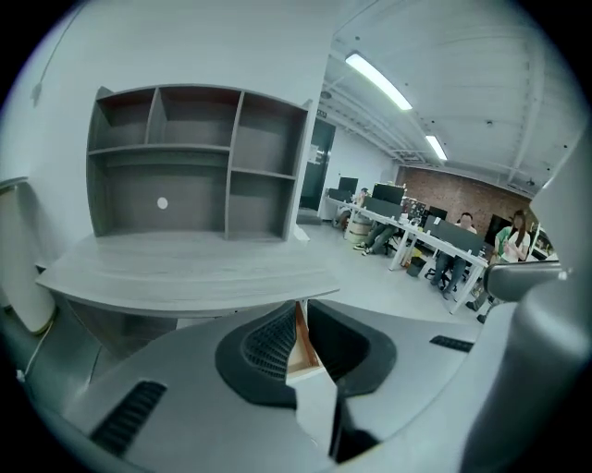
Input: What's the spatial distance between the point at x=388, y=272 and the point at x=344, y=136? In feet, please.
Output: 11.0 ft
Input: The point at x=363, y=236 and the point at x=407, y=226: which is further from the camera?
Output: the point at x=363, y=236
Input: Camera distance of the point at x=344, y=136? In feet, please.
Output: 10.1 ft
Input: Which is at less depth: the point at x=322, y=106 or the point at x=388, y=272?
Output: the point at x=388, y=272
